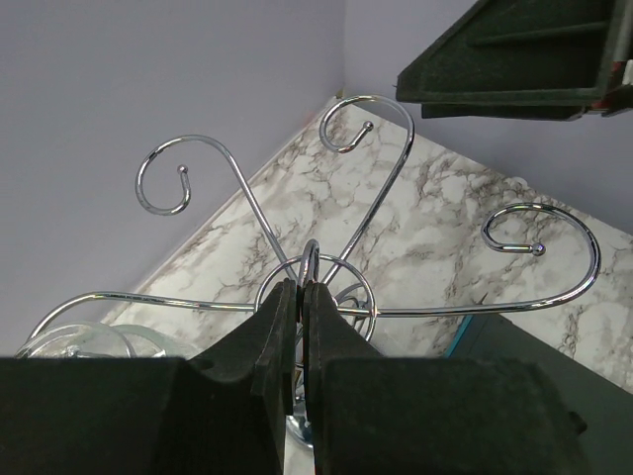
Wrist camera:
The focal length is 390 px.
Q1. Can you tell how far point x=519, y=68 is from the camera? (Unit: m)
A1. 0.153 m

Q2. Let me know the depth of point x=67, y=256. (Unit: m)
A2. 0.436 m

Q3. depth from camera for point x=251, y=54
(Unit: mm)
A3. 509 mm

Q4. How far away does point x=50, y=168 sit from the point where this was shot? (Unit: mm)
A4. 370 mm

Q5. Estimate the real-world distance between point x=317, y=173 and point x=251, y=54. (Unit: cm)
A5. 20.7 cm

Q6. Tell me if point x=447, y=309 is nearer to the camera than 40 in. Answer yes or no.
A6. yes

